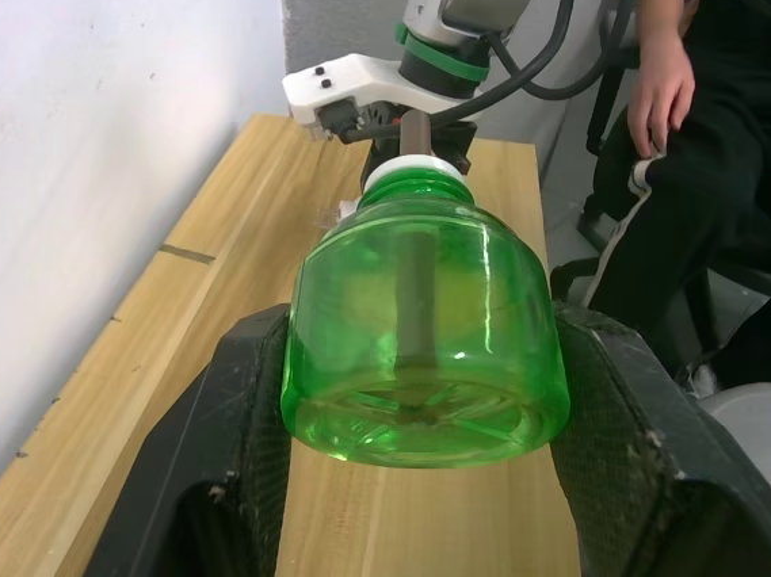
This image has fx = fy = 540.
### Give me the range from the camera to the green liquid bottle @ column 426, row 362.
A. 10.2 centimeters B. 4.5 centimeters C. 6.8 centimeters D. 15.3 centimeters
C.

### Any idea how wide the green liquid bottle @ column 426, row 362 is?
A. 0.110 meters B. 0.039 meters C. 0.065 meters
B.

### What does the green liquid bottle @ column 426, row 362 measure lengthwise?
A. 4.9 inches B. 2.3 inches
B.

